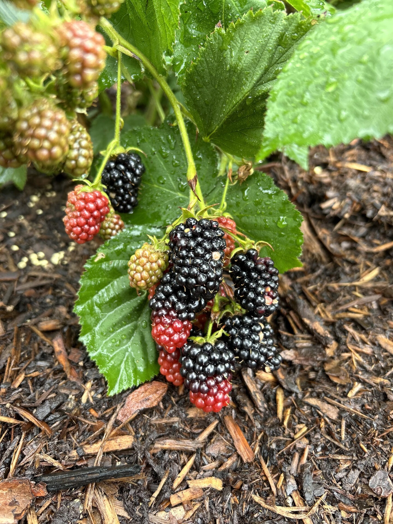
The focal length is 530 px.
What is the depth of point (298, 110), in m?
0.168
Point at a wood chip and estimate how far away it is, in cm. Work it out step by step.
Location: (106, 447)
Edge pixels: (68, 455), (133, 439)
Apparent span = √((133 - 68)² + (455 - 439)²) = 67 px
Physical span ≈ 2.8 cm
Depth = focal length × physical span / apparent span = 530 × 2.8 / 67 = 22.1 cm
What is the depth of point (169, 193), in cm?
25.6
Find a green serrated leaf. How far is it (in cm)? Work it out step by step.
Location: (116, 314)
Edge pixels: (111, 240), (122, 389)
Apparent span = √((122 - 111)² + (389 - 240)²) = 149 px
Physical span ≈ 6.8 cm
Depth = focal length × physical span / apparent span = 530 × 6.8 / 149 = 24.2 cm
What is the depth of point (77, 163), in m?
0.191
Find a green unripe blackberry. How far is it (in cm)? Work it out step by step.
Location: (42, 134)
Edge pixels: (37, 99), (48, 172)
Apparent span = √((48 - 37)² + (172 - 99)²) = 74 px
Physical span ≈ 2.2 cm
Depth = focal length × physical span / apparent span = 530 × 2.2 / 74 = 15.8 cm
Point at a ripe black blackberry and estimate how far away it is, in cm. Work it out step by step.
Location: (198, 255)
Edge pixels: (193, 218), (204, 297)
Apparent span = √((204 - 193)² + (297 - 218)²) = 80 px
Physical span ≈ 3.0 cm
Depth = focal length × physical span / apparent span = 530 × 3.0 / 80 = 19.9 cm
